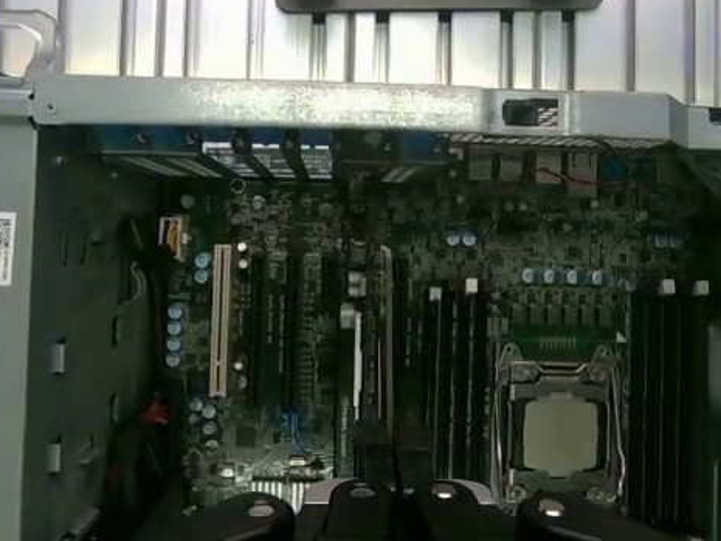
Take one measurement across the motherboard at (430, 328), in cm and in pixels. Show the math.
Physical span: about 27.4 cm
Edges: (166, 336), (631, 323)
Apparent span = sqrt((631 - 166)^2 + (336 - 323)^2) = 465 px
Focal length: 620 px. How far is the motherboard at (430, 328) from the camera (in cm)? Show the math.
Depth = focal length * physical span / apparent span = 620 * 27.4 / 465 = 36.5 cm
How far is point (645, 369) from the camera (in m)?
0.363
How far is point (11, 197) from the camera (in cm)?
21.3
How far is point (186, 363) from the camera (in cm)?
35.4
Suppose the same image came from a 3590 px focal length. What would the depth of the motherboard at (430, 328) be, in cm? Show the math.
Depth = focal length * physical span / apparent span = 3590 * 27.4 / 465 = 211.5 cm
